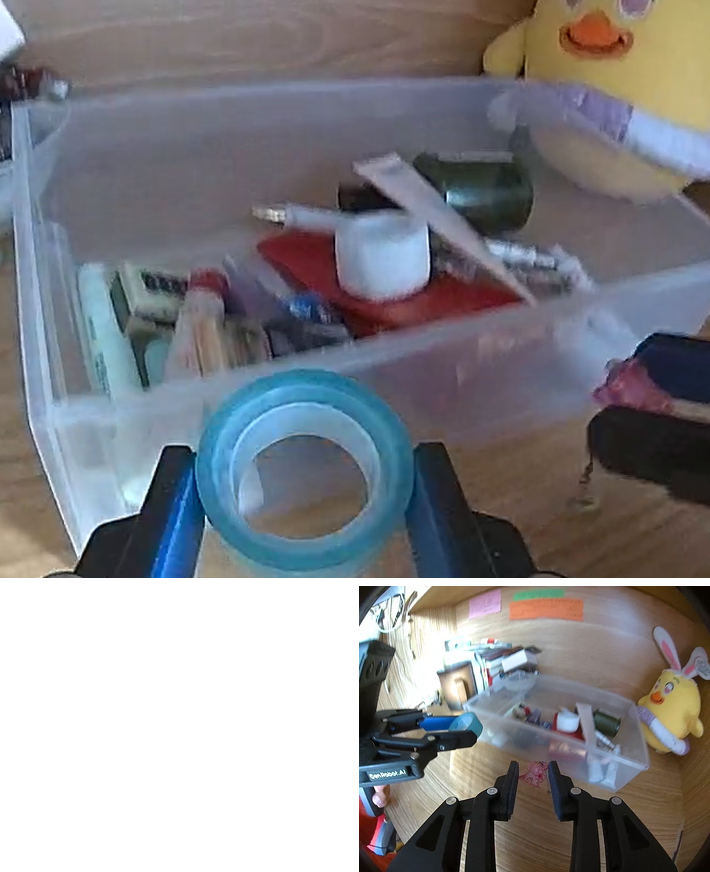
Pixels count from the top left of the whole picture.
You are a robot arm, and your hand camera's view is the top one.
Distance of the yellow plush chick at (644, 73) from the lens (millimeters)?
Approx. 328 millimeters.
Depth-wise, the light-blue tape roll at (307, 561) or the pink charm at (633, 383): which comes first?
The light-blue tape roll.
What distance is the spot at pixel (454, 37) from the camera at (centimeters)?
Approx. 43 centimeters.
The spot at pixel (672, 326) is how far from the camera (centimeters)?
Approx. 24 centimeters.
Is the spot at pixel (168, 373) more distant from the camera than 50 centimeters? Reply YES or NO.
NO.
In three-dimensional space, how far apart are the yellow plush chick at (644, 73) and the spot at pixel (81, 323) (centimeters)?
Approx. 31 centimeters.
